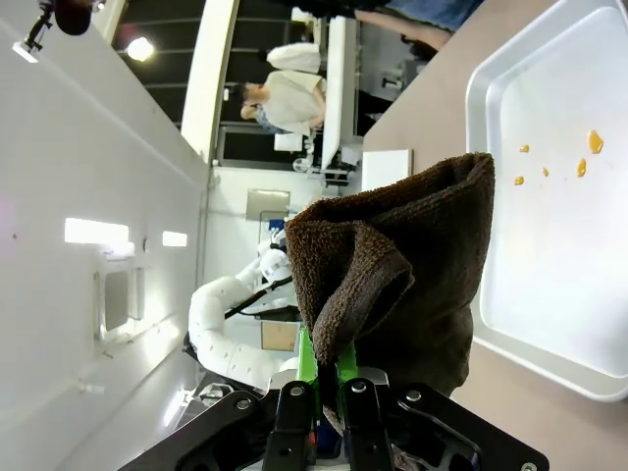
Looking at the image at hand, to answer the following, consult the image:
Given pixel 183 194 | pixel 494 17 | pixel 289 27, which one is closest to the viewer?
pixel 494 17

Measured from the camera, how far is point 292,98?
252.6 cm

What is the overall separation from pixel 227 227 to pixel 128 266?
275.6cm

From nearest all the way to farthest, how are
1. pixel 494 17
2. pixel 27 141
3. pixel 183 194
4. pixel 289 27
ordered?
pixel 494 17, pixel 27 141, pixel 183 194, pixel 289 27

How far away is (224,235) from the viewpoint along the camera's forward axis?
19.292ft

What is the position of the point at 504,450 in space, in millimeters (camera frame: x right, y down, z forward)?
(47, 51, 68)

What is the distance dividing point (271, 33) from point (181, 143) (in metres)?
2.943

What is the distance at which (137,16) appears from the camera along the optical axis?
16.943 ft

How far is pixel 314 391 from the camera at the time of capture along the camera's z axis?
10.2 cm

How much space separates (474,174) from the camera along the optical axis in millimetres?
117

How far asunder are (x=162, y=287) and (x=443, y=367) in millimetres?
4490

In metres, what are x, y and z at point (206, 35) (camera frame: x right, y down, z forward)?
(-1.925, -3.696, 5.477)

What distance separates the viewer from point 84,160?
2.316 meters

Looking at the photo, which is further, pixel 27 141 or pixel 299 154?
pixel 299 154

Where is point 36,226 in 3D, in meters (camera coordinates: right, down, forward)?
(-1.740, -0.102, 1.769)

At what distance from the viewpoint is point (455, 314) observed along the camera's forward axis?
0.136 m

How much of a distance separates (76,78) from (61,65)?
218 mm

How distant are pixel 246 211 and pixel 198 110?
194.8 cm

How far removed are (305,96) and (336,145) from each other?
29.19 inches

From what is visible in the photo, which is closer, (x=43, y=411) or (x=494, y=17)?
(x=494, y=17)

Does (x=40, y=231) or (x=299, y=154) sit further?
(x=299, y=154)

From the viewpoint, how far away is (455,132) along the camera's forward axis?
1.767 ft

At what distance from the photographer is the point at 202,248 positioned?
584.8 centimetres
